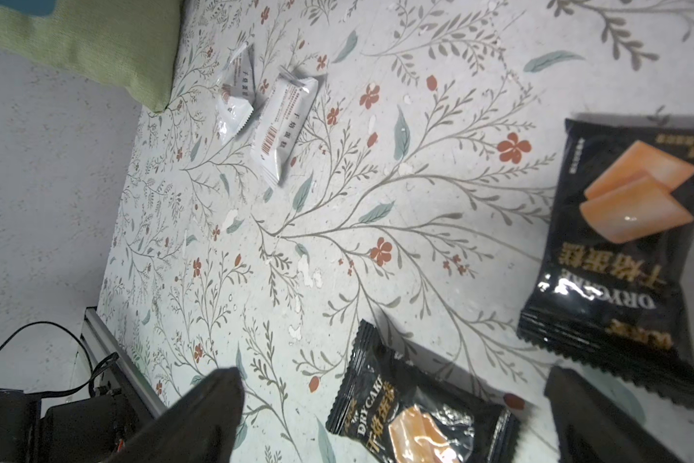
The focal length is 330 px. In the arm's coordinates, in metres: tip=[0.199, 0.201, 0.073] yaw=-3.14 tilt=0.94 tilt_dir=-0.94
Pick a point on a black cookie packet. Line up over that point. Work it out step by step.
Black cookie packet: pixel (604, 311)
Where the gripper would land: (490, 357)
Offset right in the image ≈ 0.047 m
Offset up in the image ≈ 0.021 m
Image right, in the arm's axes = (cos(yaw), sin(yaw)) = (cos(-3.14), sin(-3.14)) = (-1.000, -0.002)
Image up, in the arm's axes = (-sin(yaw), cos(yaw)) = (0.002, -1.000)
Move = offset right · image right + offset up · image up = 0.047 · (-1.000, -0.002) + 0.021 · (0.002, -1.000) = (-0.047, -0.021) m
New position = tip + move = (0.199, 0.201) + (-0.047, -0.021) = (0.152, 0.180) m
Length of the move = √((-0.047)² + (-0.021)²) = 0.051 m
Already lined up (within 0.02 m)? 0.051 ≥ 0.02, so no
